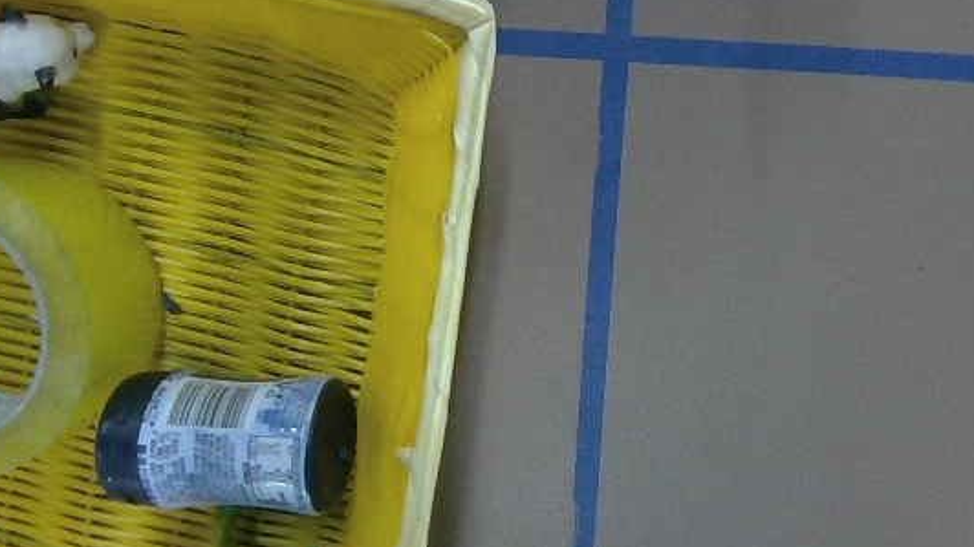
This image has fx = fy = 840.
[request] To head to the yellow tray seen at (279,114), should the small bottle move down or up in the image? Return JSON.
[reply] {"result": "up"}
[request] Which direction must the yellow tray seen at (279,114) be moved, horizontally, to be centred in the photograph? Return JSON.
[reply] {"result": "right"}
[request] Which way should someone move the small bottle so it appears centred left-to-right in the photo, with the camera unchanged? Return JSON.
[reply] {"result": "right"}
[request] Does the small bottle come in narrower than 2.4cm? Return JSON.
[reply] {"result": false}
